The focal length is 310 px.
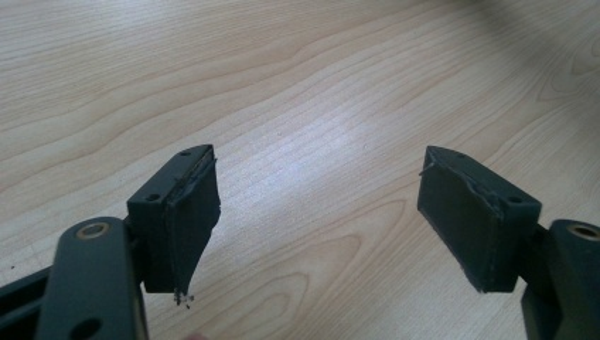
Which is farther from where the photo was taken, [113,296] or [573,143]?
[573,143]

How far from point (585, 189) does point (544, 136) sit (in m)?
0.048

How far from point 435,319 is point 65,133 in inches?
8.35

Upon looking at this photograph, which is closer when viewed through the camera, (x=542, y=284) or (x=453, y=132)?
(x=542, y=284)

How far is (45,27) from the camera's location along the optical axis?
0.175m

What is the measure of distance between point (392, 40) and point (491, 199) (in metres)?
0.207

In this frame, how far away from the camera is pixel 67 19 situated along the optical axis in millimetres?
180

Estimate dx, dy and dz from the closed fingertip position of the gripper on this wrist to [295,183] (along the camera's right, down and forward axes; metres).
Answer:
(-0.008, 0.012, 0.065)

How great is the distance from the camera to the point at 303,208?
168 mm

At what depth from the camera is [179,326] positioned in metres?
0.131

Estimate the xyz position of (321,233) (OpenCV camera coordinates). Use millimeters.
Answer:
(12, 34, 165)

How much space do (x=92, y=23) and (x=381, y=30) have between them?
0.667 ft

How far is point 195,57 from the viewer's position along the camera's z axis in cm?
19.2

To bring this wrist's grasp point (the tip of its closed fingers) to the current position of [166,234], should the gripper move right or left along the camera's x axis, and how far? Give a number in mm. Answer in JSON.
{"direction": "left", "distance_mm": 36}

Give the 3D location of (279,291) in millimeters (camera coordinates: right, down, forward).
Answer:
(-10, 58, 147)

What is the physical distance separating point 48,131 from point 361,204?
16.7cm

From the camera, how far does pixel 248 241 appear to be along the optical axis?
15.3 centimetres

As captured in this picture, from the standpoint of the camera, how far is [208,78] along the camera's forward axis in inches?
7.38

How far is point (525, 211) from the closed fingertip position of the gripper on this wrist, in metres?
0.062

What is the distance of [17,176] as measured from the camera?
0.140 meters

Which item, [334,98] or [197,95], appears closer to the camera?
[197,95]

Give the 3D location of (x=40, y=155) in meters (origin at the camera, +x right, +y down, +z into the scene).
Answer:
(-0.124, -0.007, 0.146)

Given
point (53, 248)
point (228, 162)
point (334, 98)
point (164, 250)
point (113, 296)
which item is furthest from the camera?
point (334, 98)

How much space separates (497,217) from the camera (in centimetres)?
7.2

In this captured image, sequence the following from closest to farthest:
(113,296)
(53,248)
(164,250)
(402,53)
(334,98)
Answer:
(113,296)
(164,250)
(53,248)
(334,98)
(402,53)

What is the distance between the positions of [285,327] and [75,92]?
0.162 metres

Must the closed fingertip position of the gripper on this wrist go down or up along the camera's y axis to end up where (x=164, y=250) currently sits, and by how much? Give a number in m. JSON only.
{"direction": "down", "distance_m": 0.024}
